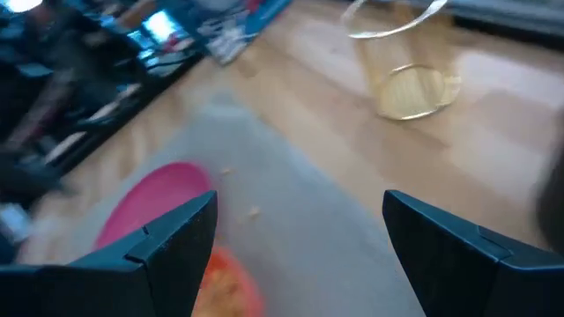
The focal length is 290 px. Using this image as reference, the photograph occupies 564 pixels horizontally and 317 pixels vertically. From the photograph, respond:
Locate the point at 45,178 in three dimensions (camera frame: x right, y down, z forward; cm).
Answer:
(-18.3, 1.5, 22.4)

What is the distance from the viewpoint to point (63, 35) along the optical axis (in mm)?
230

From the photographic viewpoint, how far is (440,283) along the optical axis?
0.262ft

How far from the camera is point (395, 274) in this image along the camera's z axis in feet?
0.712

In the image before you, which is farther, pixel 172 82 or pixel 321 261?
pixel 172 82

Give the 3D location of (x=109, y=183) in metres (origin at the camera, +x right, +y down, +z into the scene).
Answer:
(-0.304, 0.043, 0.513)

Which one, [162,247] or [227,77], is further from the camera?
[227,77]

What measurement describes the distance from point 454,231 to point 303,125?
11.33 inches

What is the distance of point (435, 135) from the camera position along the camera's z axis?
10.44 inches

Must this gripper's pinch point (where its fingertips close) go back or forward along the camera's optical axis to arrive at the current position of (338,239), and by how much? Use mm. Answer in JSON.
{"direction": "forward", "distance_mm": 144}

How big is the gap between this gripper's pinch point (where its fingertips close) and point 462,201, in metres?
0.172

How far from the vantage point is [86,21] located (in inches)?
9.48

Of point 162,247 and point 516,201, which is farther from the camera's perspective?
point 516,201

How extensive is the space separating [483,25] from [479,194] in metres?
0.192

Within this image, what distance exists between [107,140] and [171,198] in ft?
1.142

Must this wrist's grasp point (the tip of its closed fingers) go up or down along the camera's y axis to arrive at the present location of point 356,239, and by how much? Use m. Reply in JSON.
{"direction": "down", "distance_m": 0.049}

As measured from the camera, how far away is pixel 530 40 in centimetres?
26.9

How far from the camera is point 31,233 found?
0.554 meters

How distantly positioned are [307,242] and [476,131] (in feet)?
0.574

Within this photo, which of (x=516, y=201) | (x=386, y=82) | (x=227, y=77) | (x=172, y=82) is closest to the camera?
(x=516, y=201)

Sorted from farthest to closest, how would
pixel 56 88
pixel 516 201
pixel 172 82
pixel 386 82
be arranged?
pixel 172 82 → pixel 386 82 → pixel 56 88 → pixel 516 201

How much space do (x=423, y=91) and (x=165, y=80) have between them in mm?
519

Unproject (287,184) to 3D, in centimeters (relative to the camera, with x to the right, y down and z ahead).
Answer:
(0.7, 2.7, 31.6)

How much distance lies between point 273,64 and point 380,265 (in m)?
0.352

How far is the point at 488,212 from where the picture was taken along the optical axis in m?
0.210

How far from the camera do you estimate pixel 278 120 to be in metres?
0.385

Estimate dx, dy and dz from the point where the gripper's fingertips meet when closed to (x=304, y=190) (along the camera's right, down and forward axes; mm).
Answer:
(13, 14, 192)
